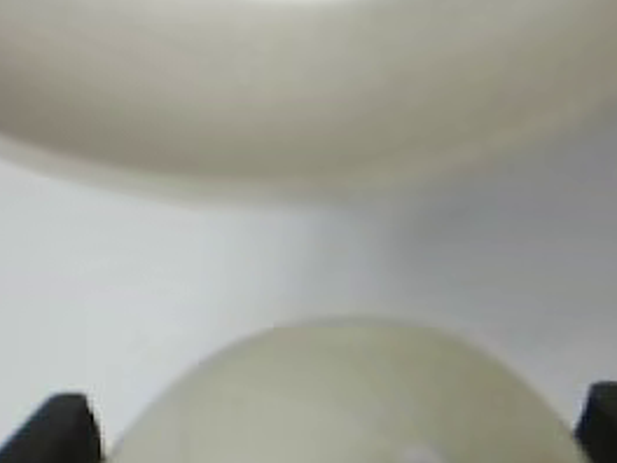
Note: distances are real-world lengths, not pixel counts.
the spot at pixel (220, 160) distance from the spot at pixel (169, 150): 0.008 m
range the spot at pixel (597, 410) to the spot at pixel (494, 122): 0.061 m
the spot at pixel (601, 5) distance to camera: 0.159 m
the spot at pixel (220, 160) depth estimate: 0.175 m
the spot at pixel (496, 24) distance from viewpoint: 0.165 m
